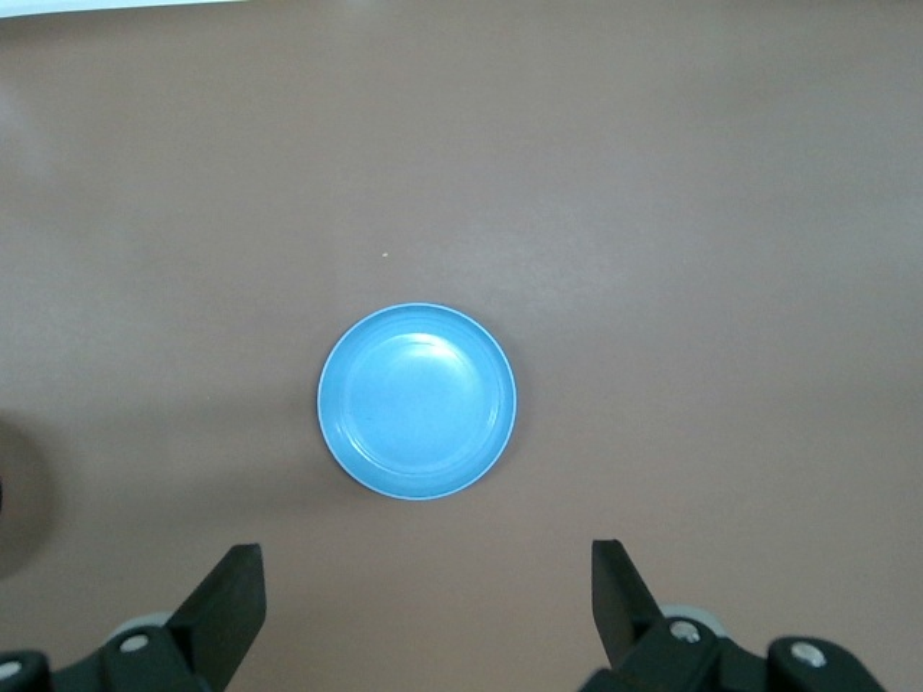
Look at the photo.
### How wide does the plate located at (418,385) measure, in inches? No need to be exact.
About 8 in.

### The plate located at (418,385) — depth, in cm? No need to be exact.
About 57 cm.

